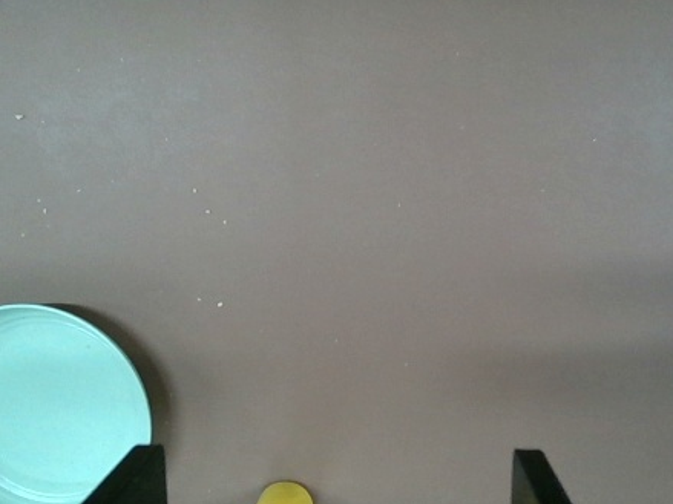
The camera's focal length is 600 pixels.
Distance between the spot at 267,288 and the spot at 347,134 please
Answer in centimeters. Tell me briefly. The real-world distance between the spot at 267,288 and the spot at 347,134 is approximately 14.2 centimetres.
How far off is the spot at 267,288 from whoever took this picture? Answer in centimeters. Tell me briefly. The depth of the spot at 267,288 is 49.5 centimetres.
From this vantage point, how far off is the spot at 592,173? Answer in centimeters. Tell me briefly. The camera is separated from the spot at 592,173 by 45.1 centimetres.
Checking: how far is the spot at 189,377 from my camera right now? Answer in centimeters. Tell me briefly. The spot at 189,377 sits 51.5 centimetres from the camera.
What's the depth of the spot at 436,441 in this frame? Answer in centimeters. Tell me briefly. In this image, the depth of the spot at 436,441 is roughly 49.3 centimetres.
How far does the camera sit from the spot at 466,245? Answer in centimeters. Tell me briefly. In this image, the depth of the spot at 466,245 is roughly 47.0 centimetres.
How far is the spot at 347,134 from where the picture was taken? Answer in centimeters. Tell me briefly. In this image, the depth of the spot at 347,134 is roughly 47.1 centimetres.
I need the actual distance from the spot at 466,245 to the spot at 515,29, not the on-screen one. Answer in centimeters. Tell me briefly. The spot at 515,29 lies at a distance from the spot at 466,245 of about 17.2 centimetres.
